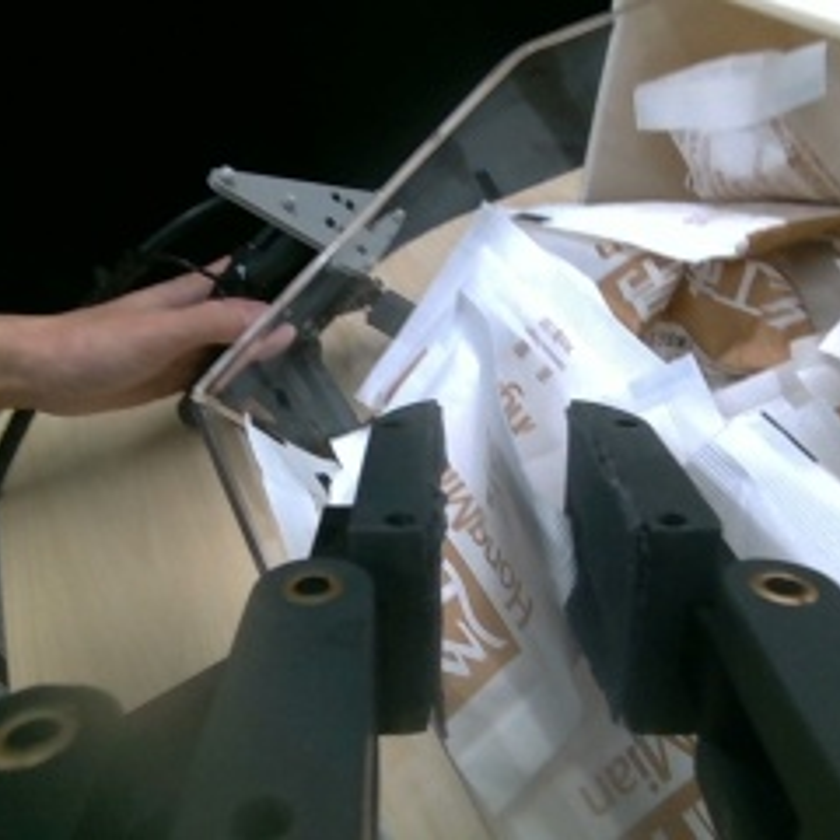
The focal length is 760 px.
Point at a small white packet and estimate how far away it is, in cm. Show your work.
Pixel: (771, 117)
Endpoints: (772, 197), (781, 54)
Span in the image = √((781 − 772)² + (197 − 54)²) = 143 px
Real span ≈ 2.4 cm
Depth = focal length × real span / span in the image = 760 × 2.4 / 143 = 12.8 cm
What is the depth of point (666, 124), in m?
0.151
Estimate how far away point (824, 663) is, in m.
0.060
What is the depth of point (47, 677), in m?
0.347
